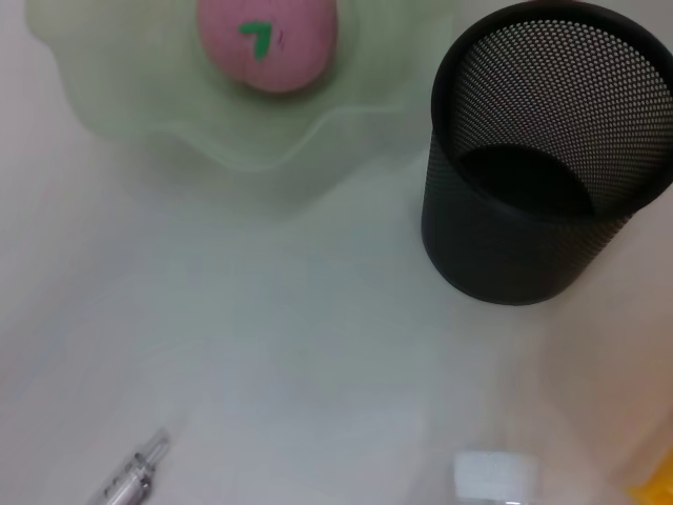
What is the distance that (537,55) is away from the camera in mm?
239

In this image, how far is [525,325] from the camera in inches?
11.27

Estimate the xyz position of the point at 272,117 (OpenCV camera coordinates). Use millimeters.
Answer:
(-37, -71, 329)

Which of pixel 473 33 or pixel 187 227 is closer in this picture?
pixel 473 33

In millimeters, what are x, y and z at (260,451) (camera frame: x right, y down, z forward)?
(-36, 85, 274)

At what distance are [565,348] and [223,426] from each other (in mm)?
153

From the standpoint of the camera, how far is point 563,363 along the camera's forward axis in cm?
27.9

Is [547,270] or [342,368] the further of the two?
[342,368]

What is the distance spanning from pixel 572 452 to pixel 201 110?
24.0cm

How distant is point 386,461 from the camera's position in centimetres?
26.9

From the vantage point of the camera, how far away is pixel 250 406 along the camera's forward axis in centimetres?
28.1

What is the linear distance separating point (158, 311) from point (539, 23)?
0.203 meters

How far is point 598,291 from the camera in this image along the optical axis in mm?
289

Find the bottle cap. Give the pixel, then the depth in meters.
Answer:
(492, 476), 0.264 meters

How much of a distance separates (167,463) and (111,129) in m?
0.147

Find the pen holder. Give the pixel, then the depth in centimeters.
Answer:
[548,157], 29.8 centimeters

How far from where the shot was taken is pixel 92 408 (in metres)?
0.285

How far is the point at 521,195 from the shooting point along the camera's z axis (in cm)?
30.2

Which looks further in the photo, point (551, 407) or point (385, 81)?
point (385, 81)
